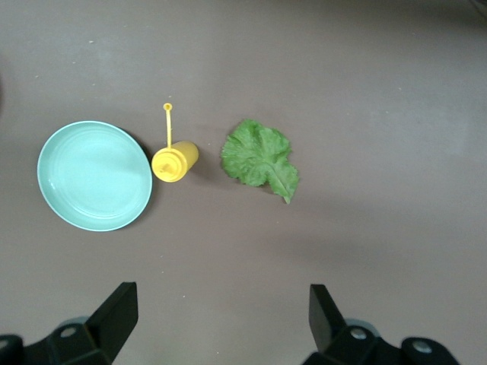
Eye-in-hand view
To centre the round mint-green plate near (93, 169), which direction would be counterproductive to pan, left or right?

Right

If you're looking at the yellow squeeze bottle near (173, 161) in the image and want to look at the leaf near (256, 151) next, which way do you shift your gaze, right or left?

Right

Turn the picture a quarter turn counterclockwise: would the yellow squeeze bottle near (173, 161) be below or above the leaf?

Below

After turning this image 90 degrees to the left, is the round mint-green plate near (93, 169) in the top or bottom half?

Bottom

